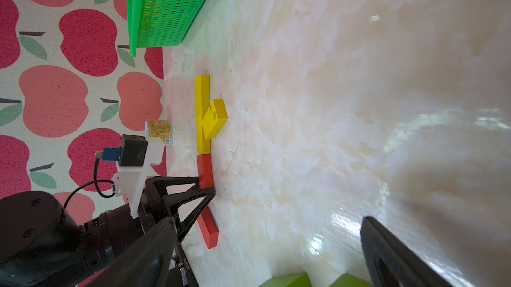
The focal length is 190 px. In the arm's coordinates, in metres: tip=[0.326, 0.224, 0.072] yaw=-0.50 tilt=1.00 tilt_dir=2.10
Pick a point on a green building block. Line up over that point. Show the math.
Green building block: at (288, 286)
Going straight down, the gripper lands at: (339, 198)
Offset right in the image ≈ -0.031 m
Offset up in the image ≈ -0.069 m
Image right, in the arm's axes = (cos(yaw), sin(yaw)) = (cos(-0.50), sin(-0.50)) = (0.878, -0.479)
Image up, in the arm's axes = (-sin(yaw), cos(yaw)) = (0.479, 0.878)
Move = offset right × image right + offset up × image up = -0.031 × (0.878, -0.479) + (-0.069) × (0.479, 0.878) = (-0.060, -0.046) m
Goal = tip + move = (0.326, 0.224) + (-0.060, -0.046) = (0.266, 0.178) m
Distance to move = √((-0.060)² + (-0.046)²) = 0.076 m
Lined up to begin with (within 0.02 m)? 0.076 ≥ 0.02, so no
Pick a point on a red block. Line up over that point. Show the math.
Red block: at (209, 229)
Going straight down, the gripper lands at: (339, 198)
Offset right in the image ≈ -0.227 m
Offset up in the image ≈ -0.120 m
Image right, in the arm's axes = (cos(yaw), sin(yaw)) = (cos(-0.50), sin(-0.50)) = (0.878, -0.479)
Image up, in the arm's axes = (-sin(yaw), cos(yaw)) = (0.479, 0.878)
Move = offset right × image right + offset up × image up = -0.227 × (0.878, -0.479) + (-0.120) × (0.479, 0.878) = (-0.257, 0.003) m
Goal = tip + move = (0.326, 0.224) + (-0.257, 0.003) = (0.069, 0.227) m
Distance to move = √((-0.257)² + 0.003²) = 0.257 m
Lined up to begin with (within 0.02 m)? 0.257 ≥ 0.02, so no
